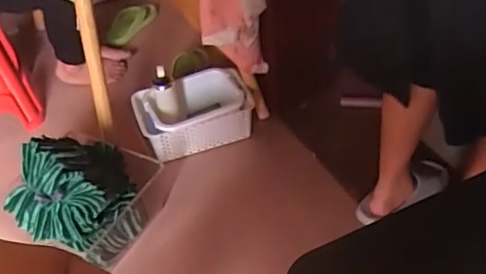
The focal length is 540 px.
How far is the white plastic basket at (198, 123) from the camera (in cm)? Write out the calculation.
Endpoints: (140, 130), (250, 95)
Physical size ≈ 33.2 cm
Size in the image = √((250 - 140)² + (130 - 95)²) = 115 px
Distance = focal length · physical size / size in the image = 540 · 33.2 / 115 = 155.9 cm
